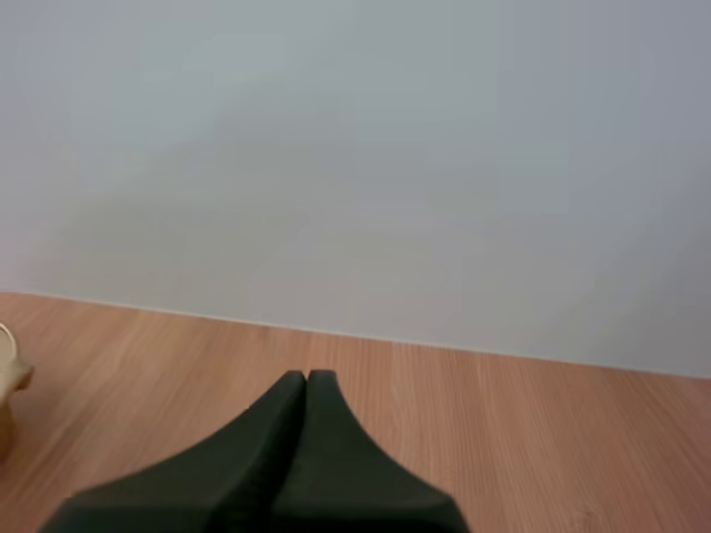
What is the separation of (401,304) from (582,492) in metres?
0.208

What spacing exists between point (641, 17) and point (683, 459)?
33.7 cm

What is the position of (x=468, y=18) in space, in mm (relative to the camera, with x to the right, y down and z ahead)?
(74, -170, 286)

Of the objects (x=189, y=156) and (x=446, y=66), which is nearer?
(x=446, y=66)

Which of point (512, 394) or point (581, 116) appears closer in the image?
point (581, 116)

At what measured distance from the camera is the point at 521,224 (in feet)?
1.188

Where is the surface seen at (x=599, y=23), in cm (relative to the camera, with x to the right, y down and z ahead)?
(15.9, -16.3, 28.1)

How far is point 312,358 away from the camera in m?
0.412

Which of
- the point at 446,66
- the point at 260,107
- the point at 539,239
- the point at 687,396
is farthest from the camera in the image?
the point at 687,396

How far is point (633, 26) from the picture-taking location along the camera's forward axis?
28.0 cm

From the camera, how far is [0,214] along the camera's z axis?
15.92 inches

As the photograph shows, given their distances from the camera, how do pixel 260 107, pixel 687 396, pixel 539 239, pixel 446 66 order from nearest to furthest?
pixel 446 66 < pixel 260 107 < pixel 539 239 < pixel 687 396

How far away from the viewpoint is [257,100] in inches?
12.86

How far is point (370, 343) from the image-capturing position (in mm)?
437

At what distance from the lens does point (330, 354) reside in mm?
419

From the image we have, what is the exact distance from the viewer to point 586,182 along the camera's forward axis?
338 mm

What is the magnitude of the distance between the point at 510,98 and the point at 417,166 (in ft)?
0.271

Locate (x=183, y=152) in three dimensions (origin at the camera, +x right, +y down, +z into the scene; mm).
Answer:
(-144, -98, 354)

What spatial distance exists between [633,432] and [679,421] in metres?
0.053

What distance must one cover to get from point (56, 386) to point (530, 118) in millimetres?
434

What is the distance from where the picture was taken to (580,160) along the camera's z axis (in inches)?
12.95

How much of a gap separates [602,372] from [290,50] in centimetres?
41.1

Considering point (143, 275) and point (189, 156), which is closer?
point (189, 156)
